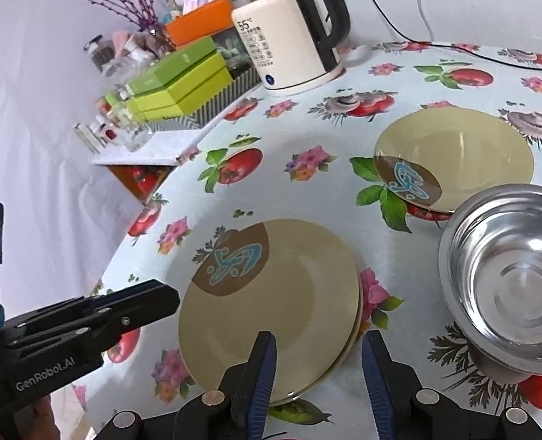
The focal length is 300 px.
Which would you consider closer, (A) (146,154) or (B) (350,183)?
(B) (350,183)

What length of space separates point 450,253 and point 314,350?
0.350 ft

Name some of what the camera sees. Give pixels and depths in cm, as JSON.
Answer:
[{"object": "steel bowl", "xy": [533, 281], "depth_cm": 14.3}]

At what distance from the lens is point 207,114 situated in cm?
56.2

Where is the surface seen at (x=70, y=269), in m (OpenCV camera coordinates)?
(-0.817, 0.163, 1.017)

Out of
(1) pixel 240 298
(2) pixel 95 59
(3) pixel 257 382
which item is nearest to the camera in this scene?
(3) pixel 257 382

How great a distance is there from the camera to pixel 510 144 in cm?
20.5

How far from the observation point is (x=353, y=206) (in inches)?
10.24

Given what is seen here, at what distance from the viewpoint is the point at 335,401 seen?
162 mm

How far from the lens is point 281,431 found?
0.163 metres

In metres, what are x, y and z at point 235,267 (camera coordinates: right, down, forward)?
(-0.031, 0.040, 0.254)

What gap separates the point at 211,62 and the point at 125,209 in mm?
790

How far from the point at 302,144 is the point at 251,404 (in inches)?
12.72

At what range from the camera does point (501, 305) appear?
0.147 m

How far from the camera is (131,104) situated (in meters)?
0.685

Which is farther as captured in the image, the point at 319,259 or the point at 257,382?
the point at 319,259

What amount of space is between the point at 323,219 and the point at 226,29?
576 mm

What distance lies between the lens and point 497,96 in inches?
11.01
